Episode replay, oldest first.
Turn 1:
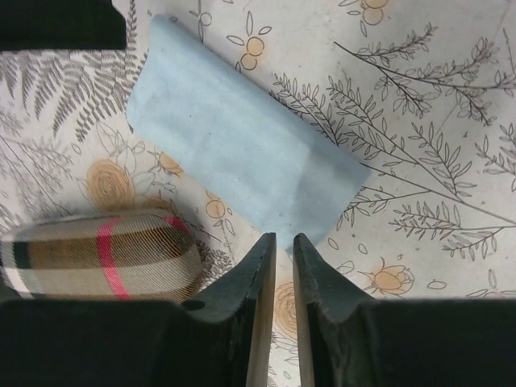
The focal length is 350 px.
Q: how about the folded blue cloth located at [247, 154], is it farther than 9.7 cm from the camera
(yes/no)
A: Yes
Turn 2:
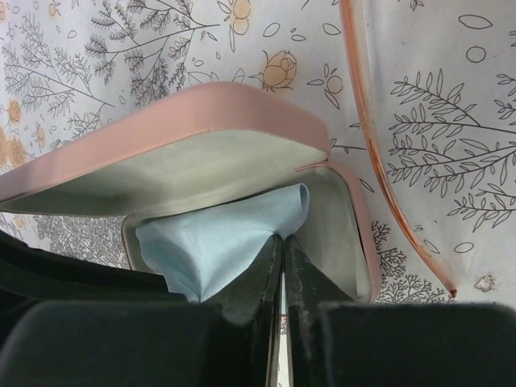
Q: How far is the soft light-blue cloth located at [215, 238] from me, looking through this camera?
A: Roughly 19.0 cm
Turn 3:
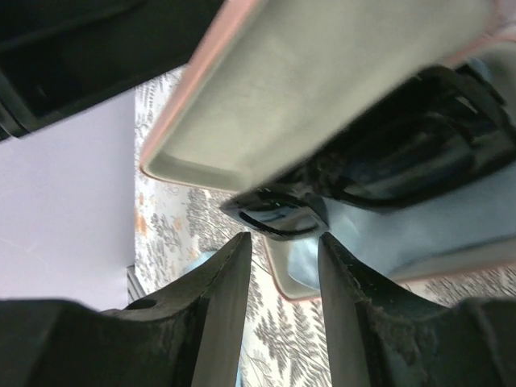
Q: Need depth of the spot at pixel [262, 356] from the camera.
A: Roughly 26.0 cm
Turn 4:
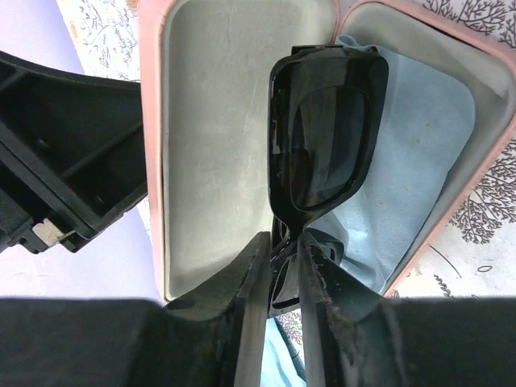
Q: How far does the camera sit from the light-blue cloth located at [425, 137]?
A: Roughly 12.6 cm
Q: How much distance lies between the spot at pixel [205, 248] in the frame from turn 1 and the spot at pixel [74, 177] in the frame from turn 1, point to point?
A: Roughly 10.9 cm
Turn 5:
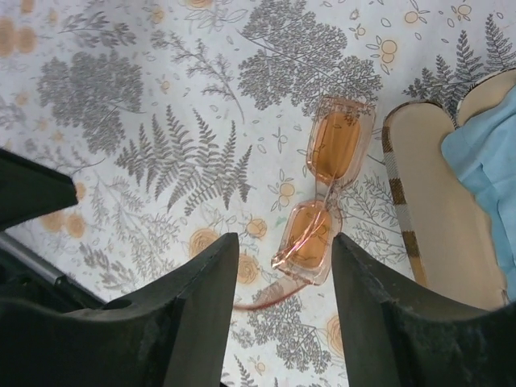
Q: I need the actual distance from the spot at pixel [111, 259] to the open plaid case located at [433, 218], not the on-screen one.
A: Roughly 32.3 cm
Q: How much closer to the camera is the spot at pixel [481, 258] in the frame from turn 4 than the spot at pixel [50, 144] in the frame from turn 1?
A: 12.5 cm
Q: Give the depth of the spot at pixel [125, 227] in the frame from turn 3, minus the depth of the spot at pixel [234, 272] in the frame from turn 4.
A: 47.4 cm
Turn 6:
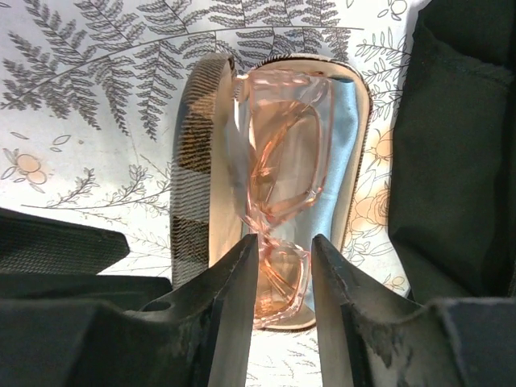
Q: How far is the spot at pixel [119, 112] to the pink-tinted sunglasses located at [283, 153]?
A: Roughly 8.1 cm
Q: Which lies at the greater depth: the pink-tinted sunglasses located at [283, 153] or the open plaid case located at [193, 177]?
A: The pink-tinted sunglasses
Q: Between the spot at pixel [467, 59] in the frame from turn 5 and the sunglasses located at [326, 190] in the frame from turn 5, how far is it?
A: Roughly 13.4 cm
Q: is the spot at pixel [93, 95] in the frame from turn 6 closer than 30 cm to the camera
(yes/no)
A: Yes
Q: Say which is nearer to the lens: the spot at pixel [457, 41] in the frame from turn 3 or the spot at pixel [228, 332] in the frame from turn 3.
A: The spot at pixel [228, 332] in the frame from turn 3
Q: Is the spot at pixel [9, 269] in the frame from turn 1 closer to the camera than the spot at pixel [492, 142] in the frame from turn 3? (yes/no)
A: No
